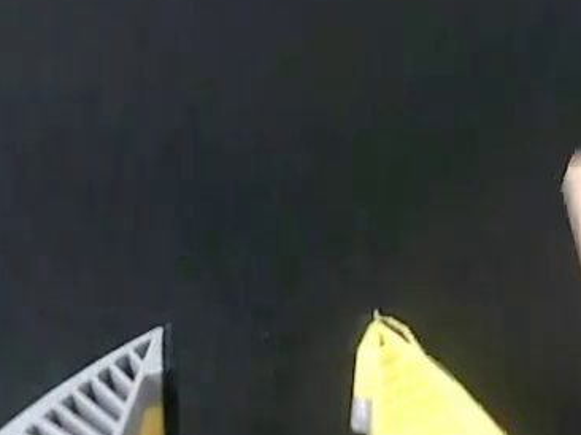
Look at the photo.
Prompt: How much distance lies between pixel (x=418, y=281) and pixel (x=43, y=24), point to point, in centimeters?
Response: 22.6 cm

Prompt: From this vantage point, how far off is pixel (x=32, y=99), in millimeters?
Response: 312 mm

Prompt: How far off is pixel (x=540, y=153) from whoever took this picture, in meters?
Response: 0.266 m

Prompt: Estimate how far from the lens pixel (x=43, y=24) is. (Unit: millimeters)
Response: 345 mm

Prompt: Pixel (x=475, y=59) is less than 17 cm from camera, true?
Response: no

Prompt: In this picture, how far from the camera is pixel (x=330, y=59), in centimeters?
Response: 30.8 cm

